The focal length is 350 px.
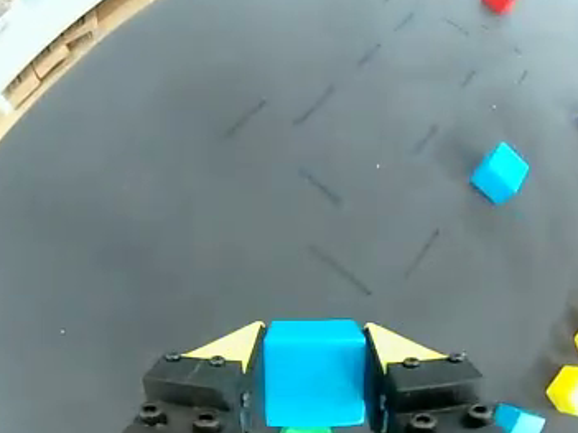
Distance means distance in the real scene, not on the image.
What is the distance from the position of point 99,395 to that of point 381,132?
0.291 metres

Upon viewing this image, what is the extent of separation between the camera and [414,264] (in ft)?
0.750

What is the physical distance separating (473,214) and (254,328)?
8.11 inches

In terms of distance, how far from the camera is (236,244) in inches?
9.09

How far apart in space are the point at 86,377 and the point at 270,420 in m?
0.189

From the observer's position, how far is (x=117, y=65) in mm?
268

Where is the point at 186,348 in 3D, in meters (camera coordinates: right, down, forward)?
(-0.069, 0.088, 0.213)

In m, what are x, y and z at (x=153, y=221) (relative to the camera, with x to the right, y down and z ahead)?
(-0.096, 0.004, 0.234)

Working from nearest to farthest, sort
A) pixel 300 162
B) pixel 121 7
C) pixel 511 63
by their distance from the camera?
pixel 300 162 < pixel 511 63 < pixel 121 7

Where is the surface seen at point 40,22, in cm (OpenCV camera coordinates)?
(-106.6, -78.2, 100.0)

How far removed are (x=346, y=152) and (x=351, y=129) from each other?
20mm

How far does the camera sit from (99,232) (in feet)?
0.756

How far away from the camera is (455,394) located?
2.57 inches

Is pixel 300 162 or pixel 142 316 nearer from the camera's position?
pixel 142 316

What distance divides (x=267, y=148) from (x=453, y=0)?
28.1cm

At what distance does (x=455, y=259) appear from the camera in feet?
0.752

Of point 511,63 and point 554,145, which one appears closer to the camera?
point 554,145

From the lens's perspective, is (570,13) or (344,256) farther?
(570,13)

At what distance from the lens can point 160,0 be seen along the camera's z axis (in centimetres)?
29.0

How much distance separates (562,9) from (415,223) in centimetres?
44.4

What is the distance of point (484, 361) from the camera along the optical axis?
0.688 feet

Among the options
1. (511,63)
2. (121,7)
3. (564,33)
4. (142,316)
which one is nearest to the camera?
(142,316)

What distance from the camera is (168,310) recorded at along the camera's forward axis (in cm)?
21.9
